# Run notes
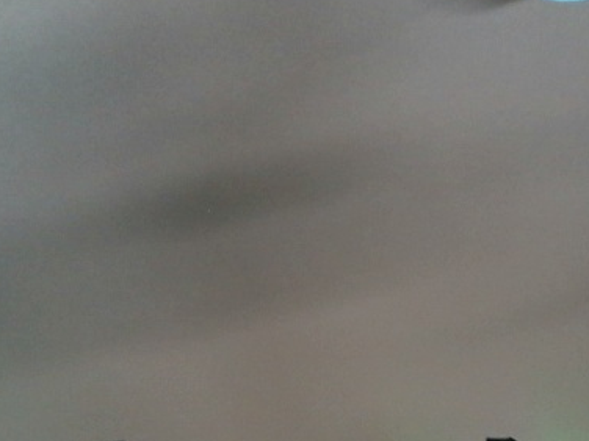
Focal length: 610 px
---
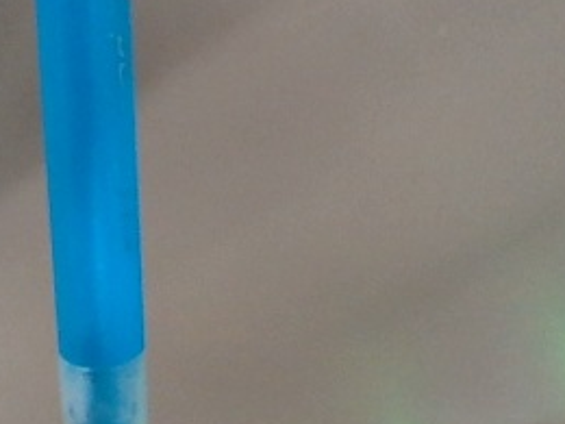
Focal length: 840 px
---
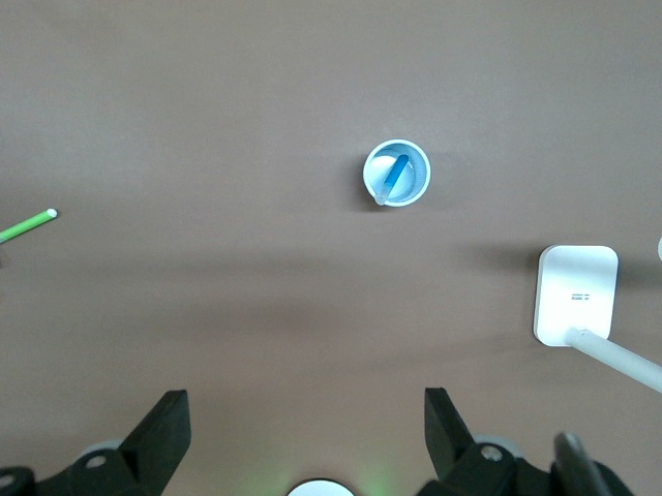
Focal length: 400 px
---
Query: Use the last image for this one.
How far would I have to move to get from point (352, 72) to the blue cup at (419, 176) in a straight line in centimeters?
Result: ~19.6 cm
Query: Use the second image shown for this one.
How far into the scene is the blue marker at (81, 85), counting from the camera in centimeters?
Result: Its depth is about 11.8 cm.
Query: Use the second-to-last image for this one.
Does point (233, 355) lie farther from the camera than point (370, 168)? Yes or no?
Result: Yes.
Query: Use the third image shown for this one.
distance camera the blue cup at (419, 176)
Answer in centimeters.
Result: Maybe 58.2 cm.
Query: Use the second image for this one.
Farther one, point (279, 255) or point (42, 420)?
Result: Point (42, 420), I'd say.
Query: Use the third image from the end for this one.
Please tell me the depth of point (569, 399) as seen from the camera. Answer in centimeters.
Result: Point (569, 399) sits about 55.6 cm away.
